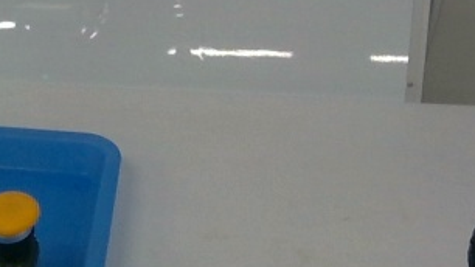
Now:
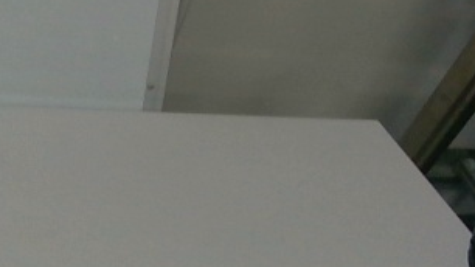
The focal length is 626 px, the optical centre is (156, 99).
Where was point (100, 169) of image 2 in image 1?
[373, 136]
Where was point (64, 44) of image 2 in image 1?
[339, 52]
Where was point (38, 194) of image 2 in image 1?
[328, 148]
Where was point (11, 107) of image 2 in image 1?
[303, 98]
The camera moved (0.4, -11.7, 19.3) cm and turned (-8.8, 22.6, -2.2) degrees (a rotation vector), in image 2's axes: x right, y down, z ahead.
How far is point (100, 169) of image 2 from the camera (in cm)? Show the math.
In image 1: (373, 136)
Lens distortion: small
Without the rotation = (373, 136) rotated by (8.8, -22.6, 2.2) degrees = (118, 42)
Shift in y = 42 − 169 = -127 px
Pixels from centre = 42 − 99 = -57 px
Depth = (focal length × move down − pixels from centre × move ahead) ÷ shift = (626 × (-11.7) − (-57) × 19.3) ÷ (-127) = (-7324.2 − (-1100.1)) ÷ (-127) = -6224.1 ÷ (-127) = 49.0 cm
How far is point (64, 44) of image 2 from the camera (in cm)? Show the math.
In image 1: (339, 52)
Lens distortion: small
Without the rotation = (339, 52) rotated by (8.8, -22.6, 2.2) degrees = (91, -42)
Shift in y = -42 − 44 = -86 px
Pixels from centre = -42 − 99 = -141 px
Depth = (focal length × move down − pixels from centre × move ahead) ÷ shift = (626 × (-11.7) − (-141) × 19.3) ÷ (-86) = (-7324.2 − (-2721.3)) ÷ (-86) = -4602.9 ÷ (-86) = 53.5 cm
